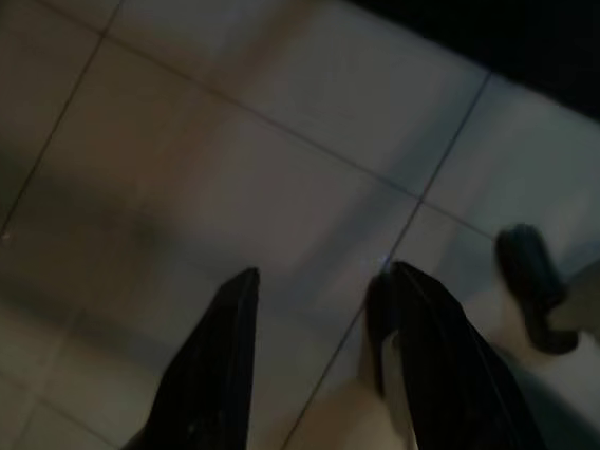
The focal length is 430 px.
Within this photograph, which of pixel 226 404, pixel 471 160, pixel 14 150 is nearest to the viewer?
pixel 226 404

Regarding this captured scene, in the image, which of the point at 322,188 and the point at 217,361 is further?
the point at 322,188

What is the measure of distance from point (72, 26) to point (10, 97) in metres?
0.182

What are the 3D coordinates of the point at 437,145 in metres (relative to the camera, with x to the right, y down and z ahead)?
(0.208, -0.121, 0.649)

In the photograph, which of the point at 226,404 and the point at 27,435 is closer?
the point at 226,404

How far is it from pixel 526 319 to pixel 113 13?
2.788ft

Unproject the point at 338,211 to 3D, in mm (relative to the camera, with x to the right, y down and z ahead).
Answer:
(58, -20, 658)

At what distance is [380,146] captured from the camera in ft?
2.144

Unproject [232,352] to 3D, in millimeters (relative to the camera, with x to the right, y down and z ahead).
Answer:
(-12, 23, 78)

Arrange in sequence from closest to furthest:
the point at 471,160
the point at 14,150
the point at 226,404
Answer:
the point at 226,404 < the point at 471,160 < the point at 14,150

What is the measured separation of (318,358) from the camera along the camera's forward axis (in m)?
0.654

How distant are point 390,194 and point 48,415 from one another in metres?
0.681

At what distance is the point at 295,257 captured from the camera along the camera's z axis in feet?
2.171

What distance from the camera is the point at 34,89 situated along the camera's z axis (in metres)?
0.791

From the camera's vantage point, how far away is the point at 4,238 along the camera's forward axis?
79.1 centimetres

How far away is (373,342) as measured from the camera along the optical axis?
638mm

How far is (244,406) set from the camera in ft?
0.277

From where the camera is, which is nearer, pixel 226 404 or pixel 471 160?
pixel 226 404

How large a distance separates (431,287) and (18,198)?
0.905 meters

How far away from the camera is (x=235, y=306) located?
0.087 metres

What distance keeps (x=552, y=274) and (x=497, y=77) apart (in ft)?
0.978

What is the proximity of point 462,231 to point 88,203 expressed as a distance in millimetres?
648

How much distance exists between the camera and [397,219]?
2.144 ft
